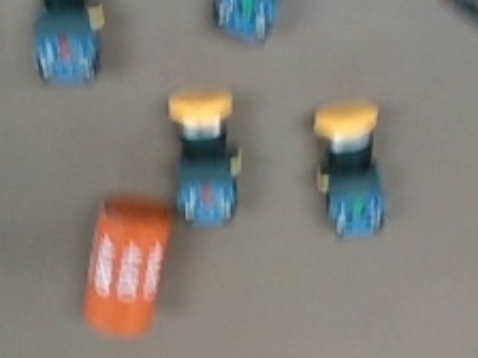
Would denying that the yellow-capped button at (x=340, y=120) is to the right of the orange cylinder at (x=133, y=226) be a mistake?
Yes
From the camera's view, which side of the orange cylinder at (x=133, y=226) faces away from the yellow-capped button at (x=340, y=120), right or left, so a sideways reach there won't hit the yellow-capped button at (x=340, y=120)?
Left
